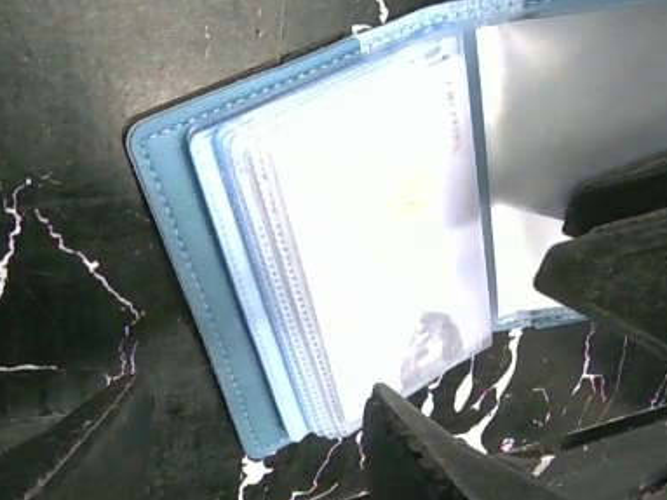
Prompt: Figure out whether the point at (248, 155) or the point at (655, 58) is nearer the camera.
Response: The point at (248, 155)

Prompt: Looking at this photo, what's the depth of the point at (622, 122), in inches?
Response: 7.0 inches

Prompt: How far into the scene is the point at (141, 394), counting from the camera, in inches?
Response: 5.3 inches

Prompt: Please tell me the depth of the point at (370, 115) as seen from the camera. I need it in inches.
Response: 6.2 inches

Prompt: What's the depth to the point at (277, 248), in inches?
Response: 6.4 inches

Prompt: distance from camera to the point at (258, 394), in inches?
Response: 7.2 inches

